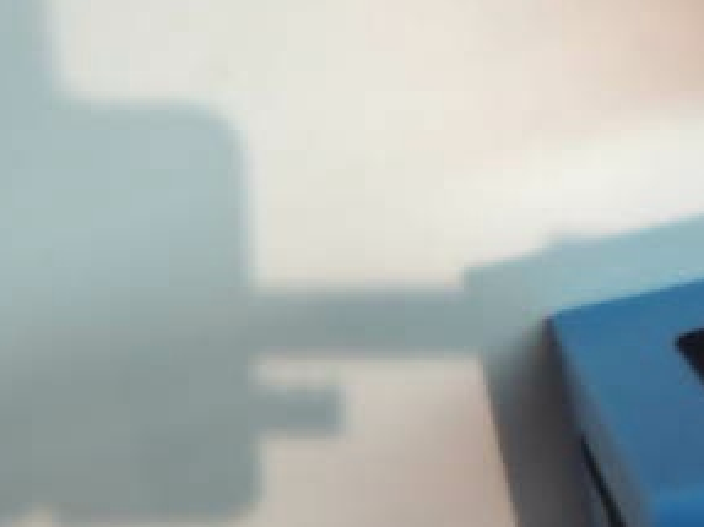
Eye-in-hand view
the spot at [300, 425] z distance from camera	16.5 cm
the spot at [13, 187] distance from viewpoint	14.9 cm
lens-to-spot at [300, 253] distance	15.4 cm
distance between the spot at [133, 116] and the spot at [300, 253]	2.9 cm
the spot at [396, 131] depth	14.8 cm
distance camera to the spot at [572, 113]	14.8 cm
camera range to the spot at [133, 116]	14.5 cm
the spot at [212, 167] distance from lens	14.9 cm
